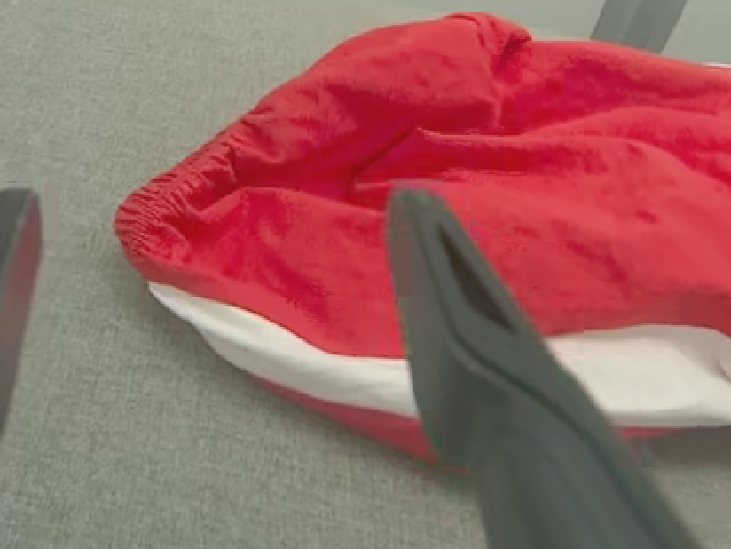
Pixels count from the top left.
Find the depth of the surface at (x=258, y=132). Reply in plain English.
Somewhere near 26.7 centimetres.
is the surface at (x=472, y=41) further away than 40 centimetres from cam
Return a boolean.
false
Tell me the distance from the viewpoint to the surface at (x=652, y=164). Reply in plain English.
The surface at (x=652, y=164) sits about 29.1 centimetres away.
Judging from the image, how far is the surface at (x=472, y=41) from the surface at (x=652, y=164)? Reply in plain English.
Close to 6.7 centimetres.
